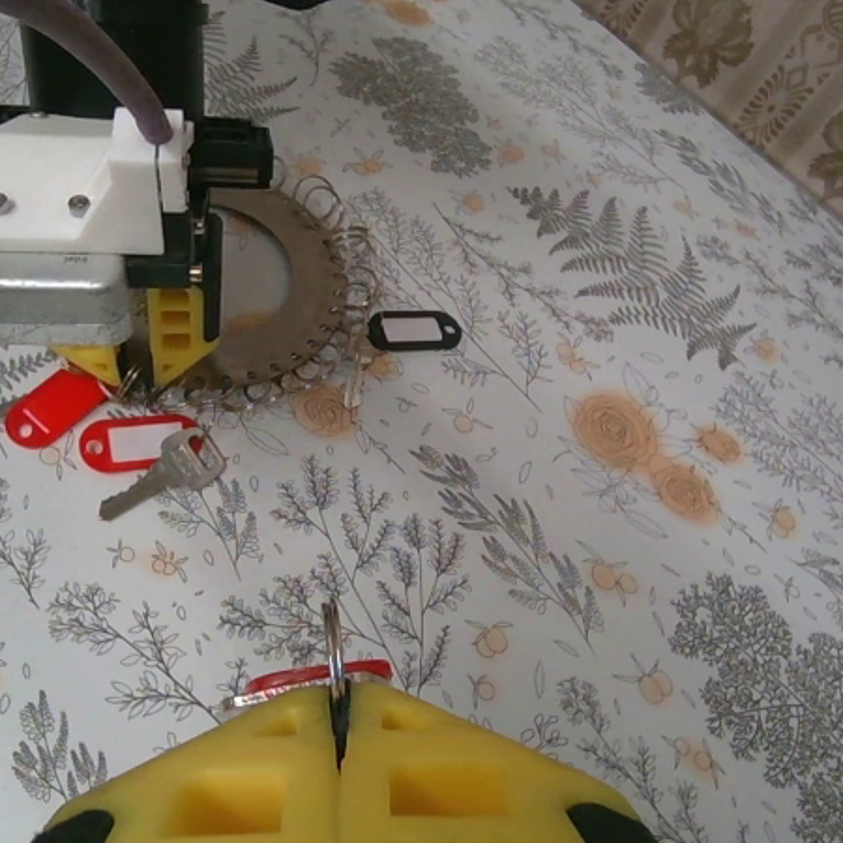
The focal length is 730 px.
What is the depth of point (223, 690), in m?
0.259
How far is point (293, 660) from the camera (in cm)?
26.9
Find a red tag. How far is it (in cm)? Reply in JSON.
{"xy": [66, 398], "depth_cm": 29.7}
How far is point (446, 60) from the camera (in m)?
0.478
